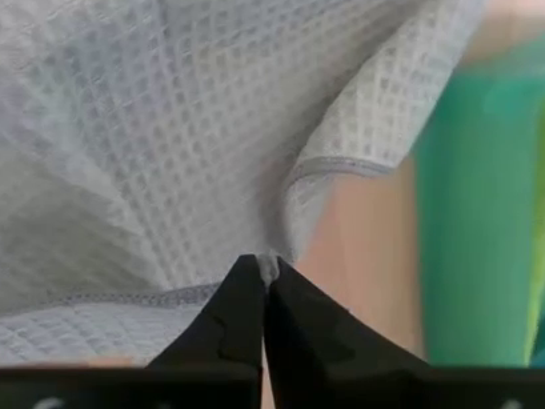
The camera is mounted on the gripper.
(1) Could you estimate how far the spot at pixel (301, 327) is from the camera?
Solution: 7.0 cm
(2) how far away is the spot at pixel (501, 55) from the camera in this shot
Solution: 24.7 cm
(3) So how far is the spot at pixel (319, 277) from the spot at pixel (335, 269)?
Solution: 1.1 cm
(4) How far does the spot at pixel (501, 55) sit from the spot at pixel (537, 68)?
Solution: 5.2 cm
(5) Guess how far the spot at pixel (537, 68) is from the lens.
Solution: 20.1 cm
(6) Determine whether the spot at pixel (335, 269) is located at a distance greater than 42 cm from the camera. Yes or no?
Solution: no
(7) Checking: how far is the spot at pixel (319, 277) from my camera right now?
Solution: 23.4 cm
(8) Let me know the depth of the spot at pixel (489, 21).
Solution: 25.4 cm
